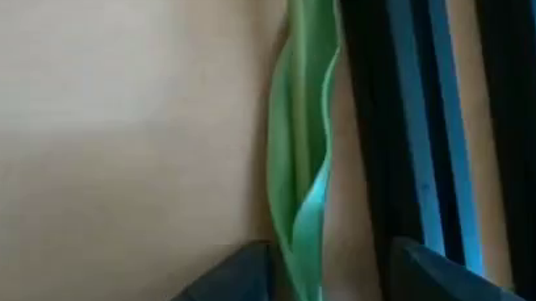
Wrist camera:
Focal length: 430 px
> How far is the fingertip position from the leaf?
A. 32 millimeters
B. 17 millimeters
A
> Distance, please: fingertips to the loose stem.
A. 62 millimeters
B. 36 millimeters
B
